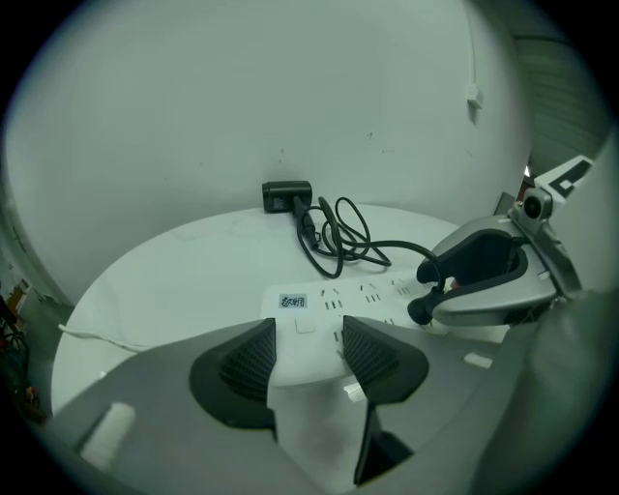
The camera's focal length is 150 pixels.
1. Depth of the spot at [186, 160] from the viewer? Tell me briefly.
Approximately 10.7 inches.
2. What's the range from the camera to the spot at [201, 184]? Answer in a sentence.
I'd estimate 12.5 inches.
3. Which one's further back, the spot at [363, 313] or the spot at [272, 360]? Answer in a sentence.
The spot at [363, 313] is further away.
4. Tell me the distance from the camera to the spot at [324, 151]. Answer in a sentence.
The camera is 13.5 inches from the spot at [324, 151].
5. Give me the range from the camera to the spot at [173, 237]. Answer in a sentence.
It's about 9.4 inches away.
6. what depth is the spot at [405, 282] at
Tell me briefly.
Depth: 5.1 inches.
7. What is the true 3D distance from the spot at [324, 151] to the spot at [363, 313]? Tell me briefly.
~15.2 inches
